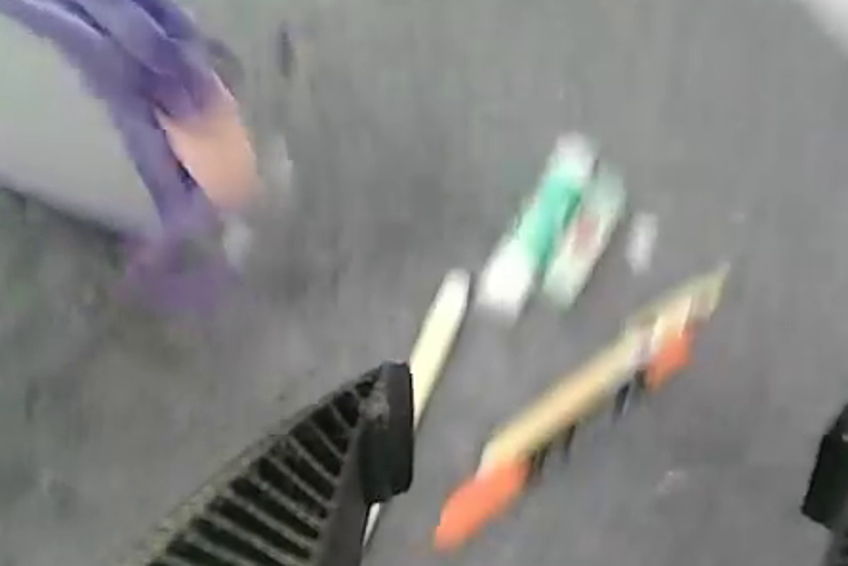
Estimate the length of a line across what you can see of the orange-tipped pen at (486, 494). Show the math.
Actual size ≈ 4.7 cm
Opposite edges: (433, 536), (526, 464)
Apparent size = √((526 - 433)² + (536 - 464)²) = 118 px
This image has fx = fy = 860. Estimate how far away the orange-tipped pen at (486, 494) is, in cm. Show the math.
Depth = focal length × actual size / apparent size = 860 × 4.7 / 118 = 34.3 cm
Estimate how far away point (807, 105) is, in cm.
43.5
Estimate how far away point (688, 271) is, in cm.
39.3
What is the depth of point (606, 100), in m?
0.409
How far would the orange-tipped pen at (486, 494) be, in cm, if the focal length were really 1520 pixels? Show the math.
Depth = focal length × actual size / apparent size = 1520 × 4.7 / 118 = 60.5 cm
